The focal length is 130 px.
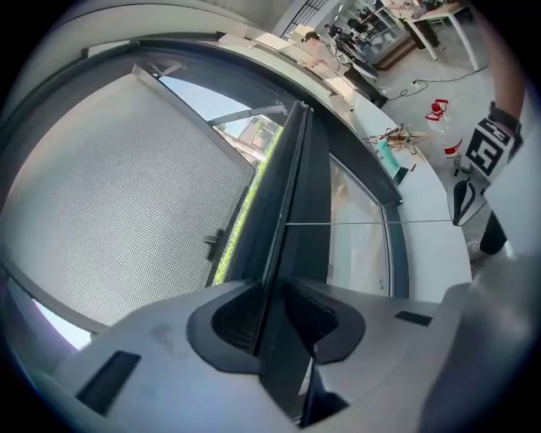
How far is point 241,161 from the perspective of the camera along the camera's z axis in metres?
0.56

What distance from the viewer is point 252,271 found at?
10.4 cm

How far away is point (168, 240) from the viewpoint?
321 mm

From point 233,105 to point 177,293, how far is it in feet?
2.20

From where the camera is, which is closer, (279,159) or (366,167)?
(279,159)

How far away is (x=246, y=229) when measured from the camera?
11.5cm

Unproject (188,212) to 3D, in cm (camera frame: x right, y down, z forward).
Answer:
(-28.4, -1.0, 37.9)

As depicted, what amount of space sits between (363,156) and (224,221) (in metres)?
0.63

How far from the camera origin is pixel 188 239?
1.202 feet

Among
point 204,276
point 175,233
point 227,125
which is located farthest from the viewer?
point 227,125

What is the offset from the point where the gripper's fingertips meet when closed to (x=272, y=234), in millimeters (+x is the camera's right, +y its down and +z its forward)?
(-9, -35, 9)

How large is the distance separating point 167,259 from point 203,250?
11.8cm

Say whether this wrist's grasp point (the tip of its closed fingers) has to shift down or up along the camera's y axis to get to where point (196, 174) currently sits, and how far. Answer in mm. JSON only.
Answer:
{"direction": "up", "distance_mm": 203}

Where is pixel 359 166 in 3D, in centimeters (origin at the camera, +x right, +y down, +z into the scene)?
(38.4, -22.1, 48.6)

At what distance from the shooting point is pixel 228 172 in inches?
20.39

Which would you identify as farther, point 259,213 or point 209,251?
point 209,251

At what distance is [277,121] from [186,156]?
1.173 feet

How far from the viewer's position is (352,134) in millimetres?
387

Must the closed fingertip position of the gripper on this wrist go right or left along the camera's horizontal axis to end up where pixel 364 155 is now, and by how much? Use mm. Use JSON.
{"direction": "right", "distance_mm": 373}

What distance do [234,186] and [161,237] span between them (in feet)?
1.10

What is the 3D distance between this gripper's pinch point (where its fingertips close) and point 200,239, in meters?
0.39

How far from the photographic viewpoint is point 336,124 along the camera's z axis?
0.37 meters

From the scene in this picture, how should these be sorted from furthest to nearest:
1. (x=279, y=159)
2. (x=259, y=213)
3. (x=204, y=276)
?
1. (x=204, y=276)
2. (x=279, y=159)
3. (x=259, y=213)

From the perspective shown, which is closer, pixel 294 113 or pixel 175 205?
pixel 294 113

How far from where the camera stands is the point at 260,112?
37.3 centimetres

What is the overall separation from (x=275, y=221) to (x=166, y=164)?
0.45 meters

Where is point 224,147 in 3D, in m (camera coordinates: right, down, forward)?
(-0.216, -0.300, 0.503)
